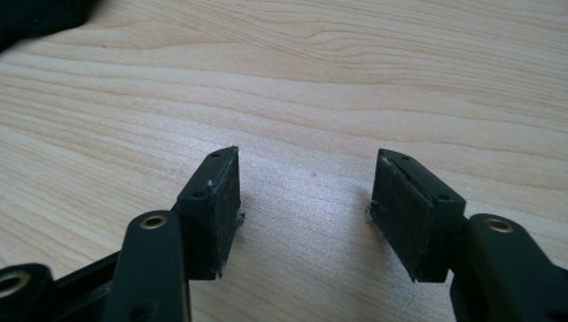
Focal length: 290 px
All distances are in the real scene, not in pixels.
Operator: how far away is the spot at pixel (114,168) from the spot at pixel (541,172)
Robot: 0.169 meters
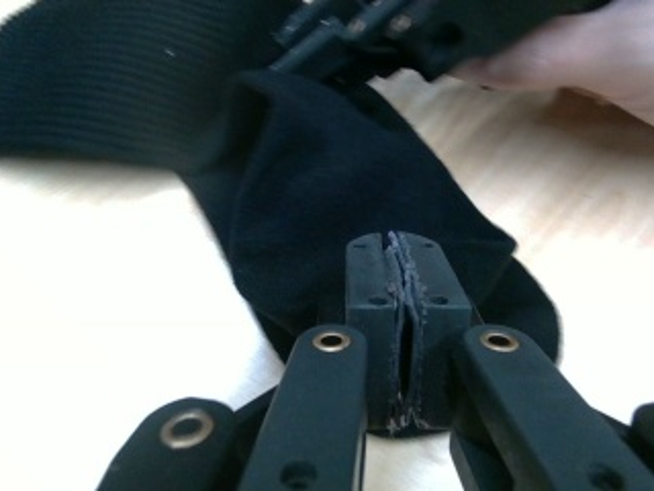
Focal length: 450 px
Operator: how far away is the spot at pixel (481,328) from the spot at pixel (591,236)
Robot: 0.109 meters
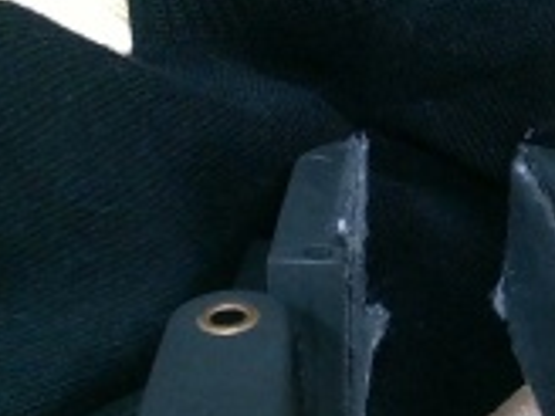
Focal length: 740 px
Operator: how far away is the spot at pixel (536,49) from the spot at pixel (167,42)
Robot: 0.053 meters
